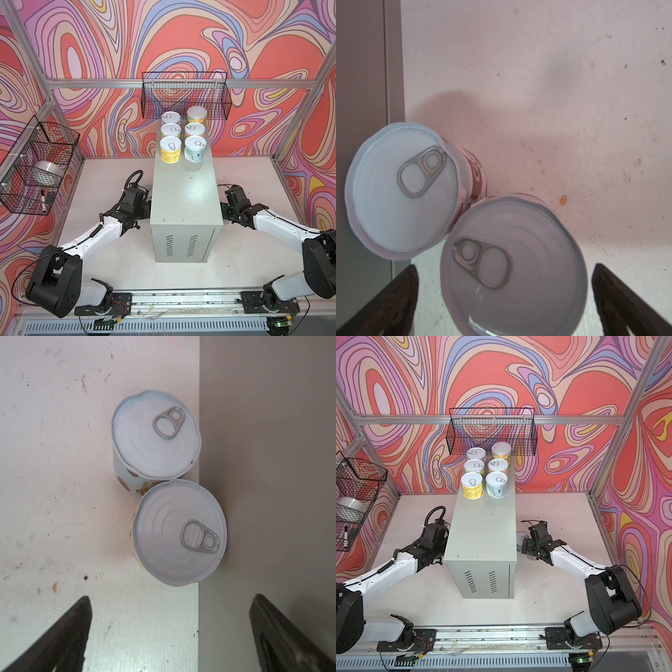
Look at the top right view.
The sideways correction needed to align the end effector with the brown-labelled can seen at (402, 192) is 57 mm left.
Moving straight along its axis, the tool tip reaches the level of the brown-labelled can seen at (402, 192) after 33 mm.
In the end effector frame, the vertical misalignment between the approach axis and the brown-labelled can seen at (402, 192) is 25 mm up.
